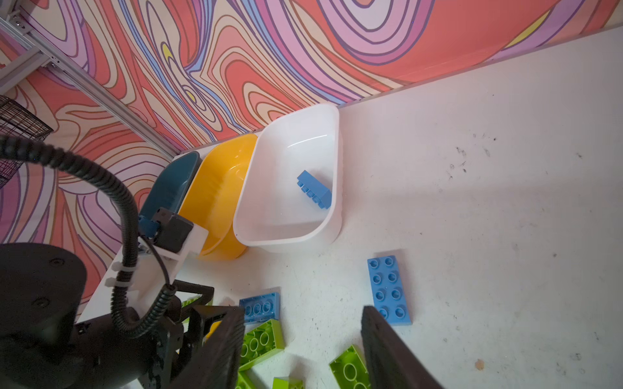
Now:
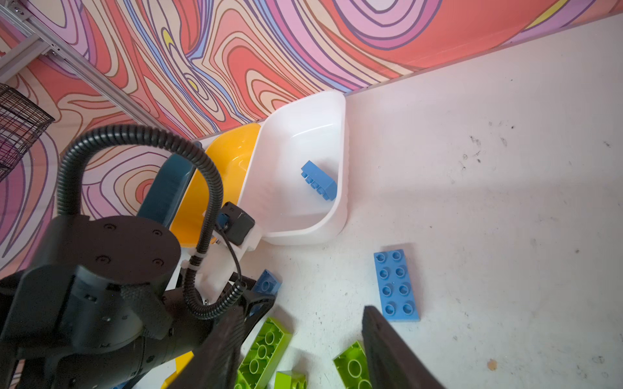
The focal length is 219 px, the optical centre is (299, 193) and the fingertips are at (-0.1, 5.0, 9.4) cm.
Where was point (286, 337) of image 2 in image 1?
[281, 342]
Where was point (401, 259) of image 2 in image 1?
[393, 264]
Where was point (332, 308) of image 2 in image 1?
[328, 313]
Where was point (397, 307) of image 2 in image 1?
[390, 311]
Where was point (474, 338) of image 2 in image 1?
[463, 340]
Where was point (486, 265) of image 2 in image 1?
[472, 269]
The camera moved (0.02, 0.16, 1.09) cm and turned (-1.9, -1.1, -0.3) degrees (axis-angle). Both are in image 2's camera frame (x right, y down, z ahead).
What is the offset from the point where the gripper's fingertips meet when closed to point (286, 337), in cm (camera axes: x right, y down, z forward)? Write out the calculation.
Same point in image 1: (281, 342)
Lens distortion: small
With the camera's turn undone = (281, 342) rotated by (1.9, 1.1, 0.3) degrees = (285, 331)
Shift in y = 331 - 337 = -6 px, too small to triangulate
Estimated depth ≈ 25.5 cm
Right of the camera ≈ -1.5 cm
Down from the camera ≈ 15.8 cm
From the fingertips = (right, down, depth) - fingertips = (-1.5, 15.8, 25.5) - (-0.1, 5.0, 9.4) = (-1.4, 10.8, 16.1) cm
Between the fingers? no
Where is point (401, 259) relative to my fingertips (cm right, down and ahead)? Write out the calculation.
Same point in image 1: (393, 264)
Lens distortion: small
With the camera's turn undone = (393, 264) rotated by (1.9, 1.1, 0.3) degrees = (397, 257)
Shift in x = 397 - 401 = -4 px, too small to triangulate
Estimated depth ≈ 23.3 cm
Right of the camera ≈ 10.9 cm
Down from the camera ≈ 6.6 cm
From the fingertips = (right, down, depth) - fingertips = (10.9, 6.6, 23.3) - (-0.1, 5.0, 9.4) = (11.0, 1.6, 13.9) cm
Between the fingers? no
